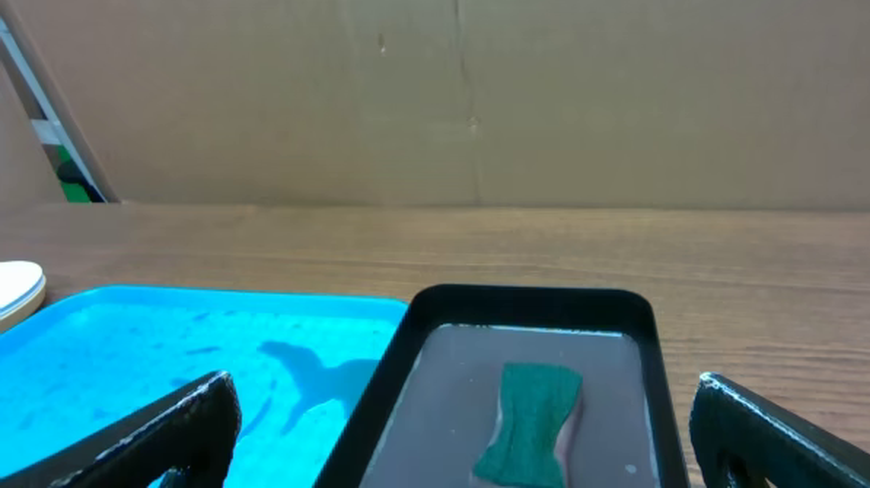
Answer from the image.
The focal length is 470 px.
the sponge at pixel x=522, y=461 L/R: Right.
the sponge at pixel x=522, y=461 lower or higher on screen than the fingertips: Lower.
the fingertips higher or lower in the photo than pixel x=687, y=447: Higher.
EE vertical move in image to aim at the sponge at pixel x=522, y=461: Down.
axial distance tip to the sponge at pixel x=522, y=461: 117 millimetres.
